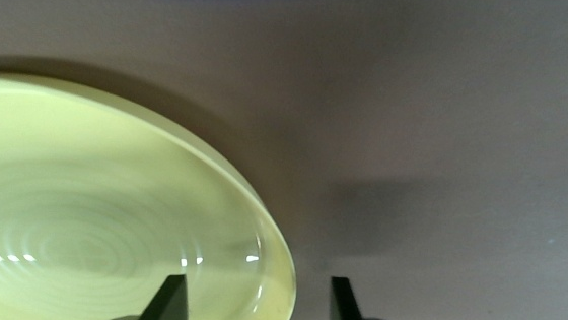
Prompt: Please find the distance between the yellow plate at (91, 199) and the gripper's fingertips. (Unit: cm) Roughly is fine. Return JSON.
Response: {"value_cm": 8}

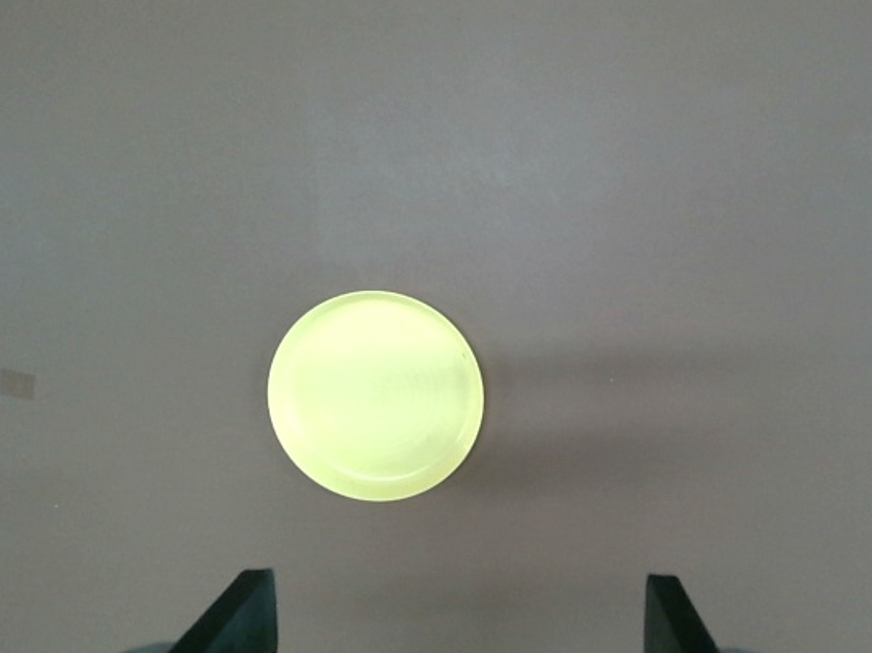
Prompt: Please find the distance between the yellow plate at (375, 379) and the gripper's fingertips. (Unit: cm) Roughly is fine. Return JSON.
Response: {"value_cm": 40}

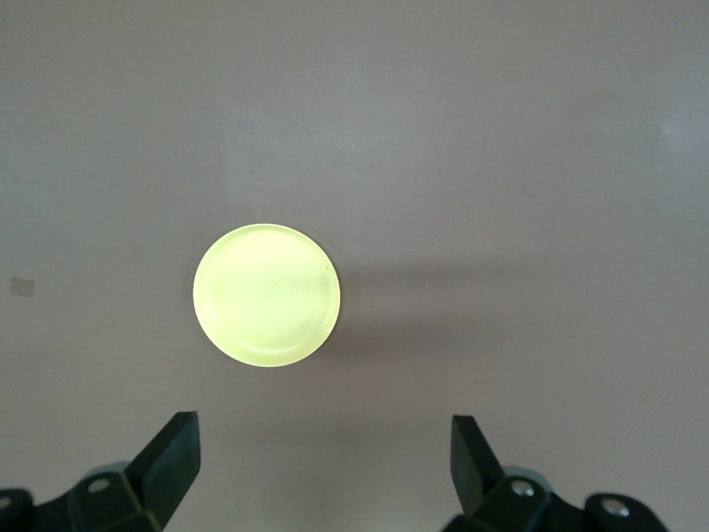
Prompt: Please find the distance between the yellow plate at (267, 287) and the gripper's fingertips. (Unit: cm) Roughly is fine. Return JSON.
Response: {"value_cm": 40}

